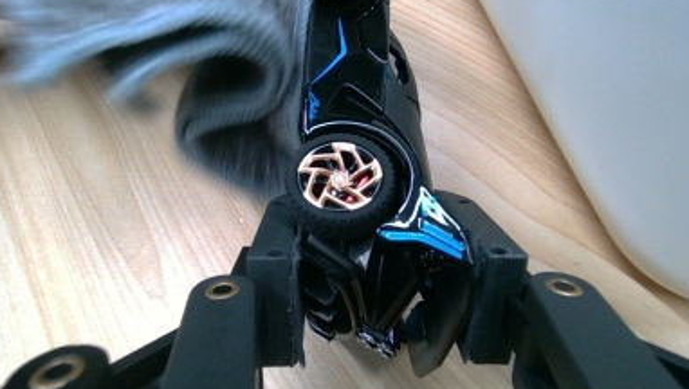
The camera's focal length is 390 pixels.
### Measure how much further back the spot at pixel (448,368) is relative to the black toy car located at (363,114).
roughly 3.3 cm

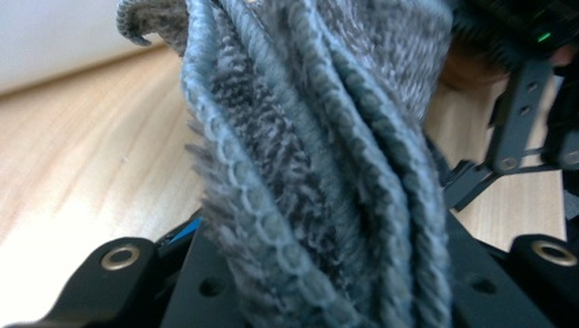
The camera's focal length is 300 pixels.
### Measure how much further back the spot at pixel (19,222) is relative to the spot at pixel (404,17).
roughly 3.7 cm

